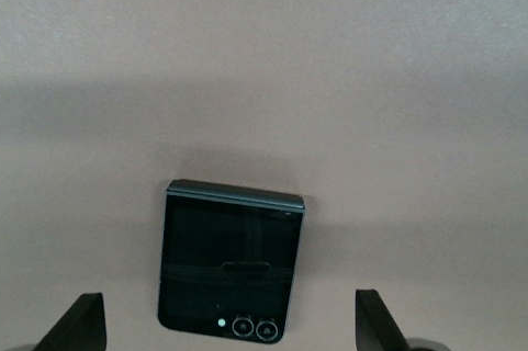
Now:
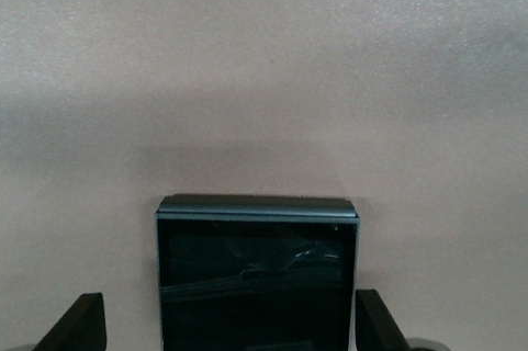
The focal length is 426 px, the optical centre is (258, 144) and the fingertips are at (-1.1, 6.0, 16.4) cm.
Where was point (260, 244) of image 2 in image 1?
[237, 220]
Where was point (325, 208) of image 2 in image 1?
[283, 200]
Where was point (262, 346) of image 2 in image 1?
[230, 291]
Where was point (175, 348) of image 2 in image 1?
[168, 287]
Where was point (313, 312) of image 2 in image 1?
[267, 271]
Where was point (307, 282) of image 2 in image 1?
[266, 250]
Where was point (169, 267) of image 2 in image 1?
[171, 229]
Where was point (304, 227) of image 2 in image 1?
[267, 211]
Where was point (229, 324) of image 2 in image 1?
[209, 274]
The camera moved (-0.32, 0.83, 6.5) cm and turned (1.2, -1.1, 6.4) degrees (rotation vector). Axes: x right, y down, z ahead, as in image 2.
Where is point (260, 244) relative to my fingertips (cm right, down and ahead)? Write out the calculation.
Match in image 1: (237, 220)
Lens distortion: small, but the parallax is too slight for a reliable depth
Estimated depth ≈ 14.9 cm
Right of the camera = (x − centre x) × depth / focal length = (260 − 258) × 14.9 / 426 = 0.1 cm
Down from the camera = (y − centre y) × depth / focal length = (244 − 144) × 14.9 / 426 = 3.5 cm
From the fingertips = (right, down, depth) − fingertips = (0.1, 3.5, 14.9) − (-1.1, 6.0, 16.4) = (1.2, -2.5, -1.5) cm
Is that point where the fingertips would close? no
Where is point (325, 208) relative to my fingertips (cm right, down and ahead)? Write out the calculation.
Match in image 1: (283, 200)
Lens distortion: small
Corrected for the turn = (283, 200) rotated by (-1.2, 1.1, -6.4) degrees = (298, 206)
Shift in x = 298 − 325 = -27 px
Pixels from centre = 298 − 258 = 40 px
Depth = (focal length × move right − pixels from centre × move ahead) / shift = (426 × (-0.32) − 40 × 6.5) / (-27) = (-136.32 − 260) / (-27) = -396.32 / (-27) = 14.7 cm
Right of the camera = (x − centre x) × depth / focal length = (325 − 258) × 14.7 / 426 = 2.3 cm
Down from the camera = (y − centre y) × depth / focal length = (208 − 144) × 14.7 / 426 = 2.2 cm
From the fingertips = (right, down, depth) − fingertips = (2.3, 2.2, 14.7) − (-1.1, 6.0, 16.4) = (3.4, -3.8, -1.7) cm
Is that point where the fingertips would close? no
